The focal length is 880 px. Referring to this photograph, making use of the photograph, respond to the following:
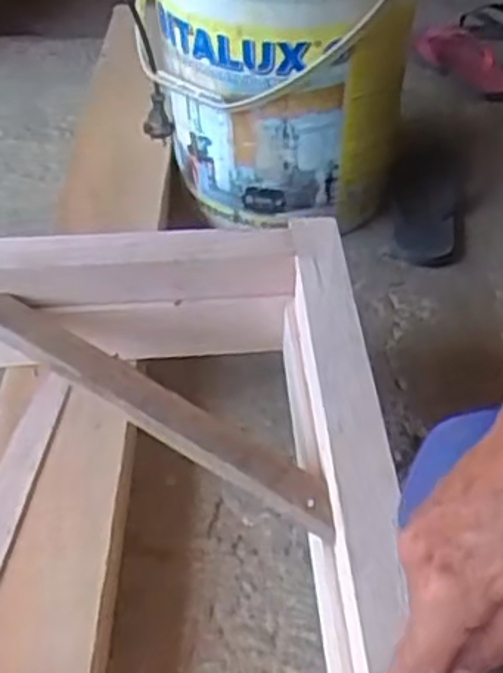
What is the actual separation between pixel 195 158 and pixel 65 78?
14.85 inches

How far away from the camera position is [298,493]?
62.0 cm

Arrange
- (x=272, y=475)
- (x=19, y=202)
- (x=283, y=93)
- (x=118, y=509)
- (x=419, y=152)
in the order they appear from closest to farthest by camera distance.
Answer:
1. (x=272, y=475)
2. (x=118, y=509)
3. (x=283, y=93)
4. (x=19, y=202)
5. (x=419, y=152)

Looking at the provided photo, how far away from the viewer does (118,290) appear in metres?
0.77

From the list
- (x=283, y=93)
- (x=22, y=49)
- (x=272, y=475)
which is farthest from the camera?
(x=22, y=49)

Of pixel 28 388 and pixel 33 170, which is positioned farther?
pixel 33 170

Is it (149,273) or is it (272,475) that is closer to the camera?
(272,475)

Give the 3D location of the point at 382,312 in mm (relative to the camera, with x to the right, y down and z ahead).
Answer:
(144, -27, 958)

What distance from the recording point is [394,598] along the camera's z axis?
1.767ft

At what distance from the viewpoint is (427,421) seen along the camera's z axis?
862 millimetres

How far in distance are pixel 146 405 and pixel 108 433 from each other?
111mm

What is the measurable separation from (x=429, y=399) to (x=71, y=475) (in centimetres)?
35.6

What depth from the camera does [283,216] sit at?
3.309 ft

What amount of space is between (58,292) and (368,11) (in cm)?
40.2

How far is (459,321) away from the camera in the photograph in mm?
929

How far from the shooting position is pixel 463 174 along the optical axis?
3.834 ft

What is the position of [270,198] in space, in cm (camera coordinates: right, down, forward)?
(2.2, -15.7, 99.6)

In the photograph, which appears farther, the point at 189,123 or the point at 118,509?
the point at 189,123

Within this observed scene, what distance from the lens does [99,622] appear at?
0.64m

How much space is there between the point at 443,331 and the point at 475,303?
67 millimetres

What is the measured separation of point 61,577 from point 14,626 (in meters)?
0.05

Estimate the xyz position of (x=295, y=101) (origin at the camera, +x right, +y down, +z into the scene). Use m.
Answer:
(0.046, -0.241, 0.893)

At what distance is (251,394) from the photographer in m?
0.86
